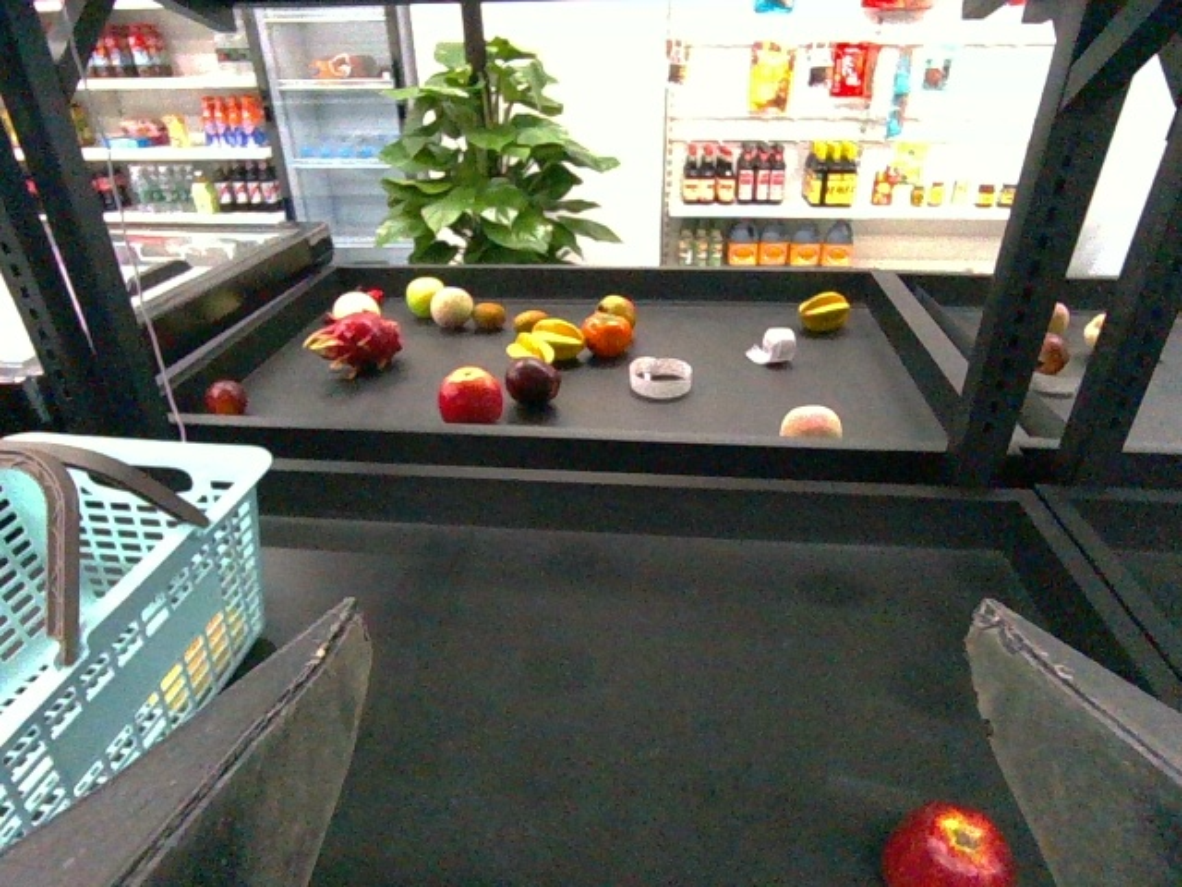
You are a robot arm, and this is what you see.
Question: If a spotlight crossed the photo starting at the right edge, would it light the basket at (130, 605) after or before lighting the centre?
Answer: after

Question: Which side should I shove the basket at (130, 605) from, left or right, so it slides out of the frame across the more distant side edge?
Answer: left

